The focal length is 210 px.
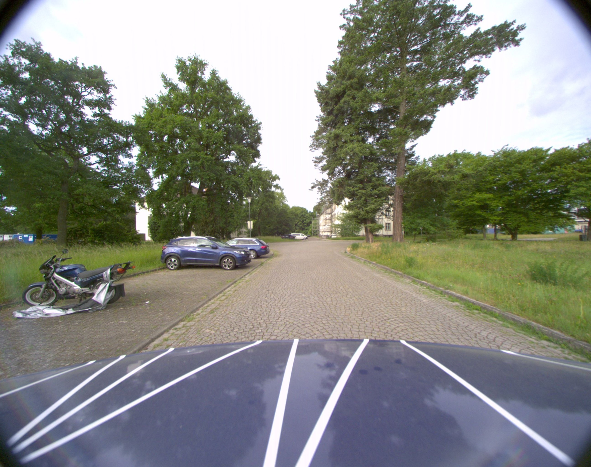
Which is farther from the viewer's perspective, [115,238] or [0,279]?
[115,238]

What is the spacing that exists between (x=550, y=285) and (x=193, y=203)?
29305mm

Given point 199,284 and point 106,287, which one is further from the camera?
point 199,284

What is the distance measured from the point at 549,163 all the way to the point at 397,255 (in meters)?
23.1

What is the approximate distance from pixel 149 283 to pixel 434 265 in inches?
436

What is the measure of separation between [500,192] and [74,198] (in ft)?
150

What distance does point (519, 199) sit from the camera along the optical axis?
2461cm

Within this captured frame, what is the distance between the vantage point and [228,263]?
972cm

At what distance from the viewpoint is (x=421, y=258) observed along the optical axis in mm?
10155

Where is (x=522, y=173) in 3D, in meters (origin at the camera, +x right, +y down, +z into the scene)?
(24.00, -6.63, 22.08)

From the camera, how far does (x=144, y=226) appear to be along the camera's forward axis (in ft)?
189

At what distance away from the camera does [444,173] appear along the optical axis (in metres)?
15.1

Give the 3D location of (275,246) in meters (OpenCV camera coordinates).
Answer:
(-2.97, 1.51, 28.79)

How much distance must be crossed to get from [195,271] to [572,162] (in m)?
34.6

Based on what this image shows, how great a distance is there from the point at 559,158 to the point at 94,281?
116 feet

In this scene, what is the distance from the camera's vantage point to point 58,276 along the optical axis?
14.9 feet

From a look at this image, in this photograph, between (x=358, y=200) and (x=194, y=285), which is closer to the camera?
(x=194, y=285)

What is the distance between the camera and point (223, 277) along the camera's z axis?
8.75 meters

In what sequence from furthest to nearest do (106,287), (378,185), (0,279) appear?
(378,185) → (0,279) → (106,287)

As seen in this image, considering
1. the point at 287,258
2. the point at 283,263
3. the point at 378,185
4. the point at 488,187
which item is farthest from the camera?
the point at 488,187

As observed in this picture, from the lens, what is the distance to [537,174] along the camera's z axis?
22356 millimetres

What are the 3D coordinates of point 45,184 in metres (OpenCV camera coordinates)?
(-20.47, -4.15, 16.91)

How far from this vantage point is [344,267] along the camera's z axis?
417 inches
